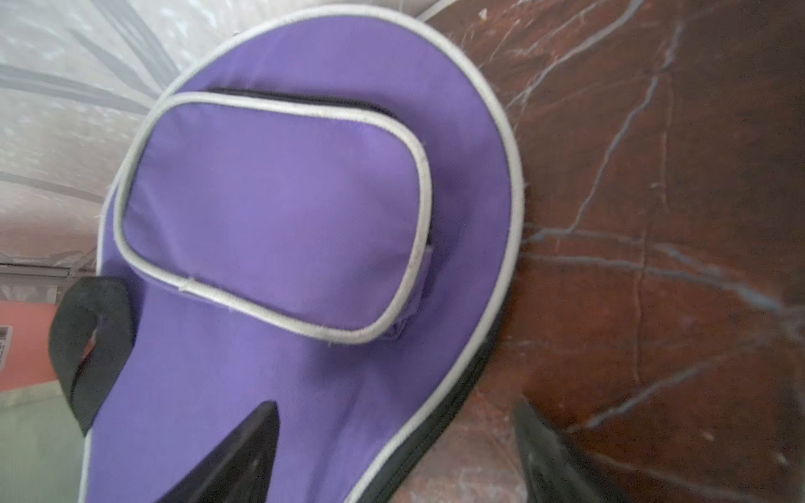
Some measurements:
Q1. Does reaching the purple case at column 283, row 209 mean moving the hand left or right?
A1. Left, as far as I can tell.

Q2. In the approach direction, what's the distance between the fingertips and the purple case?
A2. I'd say 4.4 centimeters.

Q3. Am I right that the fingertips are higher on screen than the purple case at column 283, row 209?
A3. No.

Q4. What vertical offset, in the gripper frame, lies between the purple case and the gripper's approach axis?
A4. Roughly 5.2 centimeters up.

